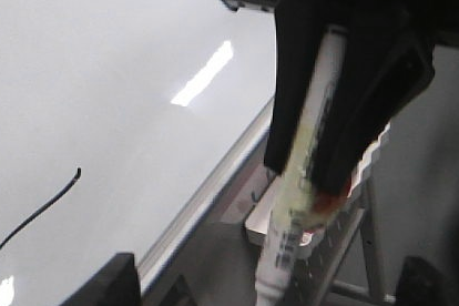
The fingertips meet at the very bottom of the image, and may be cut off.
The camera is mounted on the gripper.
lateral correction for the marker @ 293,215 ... right
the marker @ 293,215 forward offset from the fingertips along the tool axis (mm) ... 83
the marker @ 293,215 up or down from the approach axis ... down
